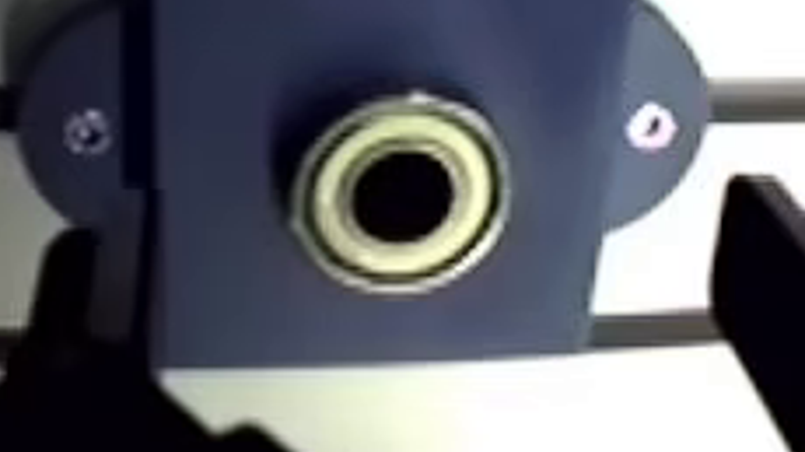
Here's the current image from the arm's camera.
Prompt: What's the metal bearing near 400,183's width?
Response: Approx. 3 cm.

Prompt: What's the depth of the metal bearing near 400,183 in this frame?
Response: Approx. 21 cm.

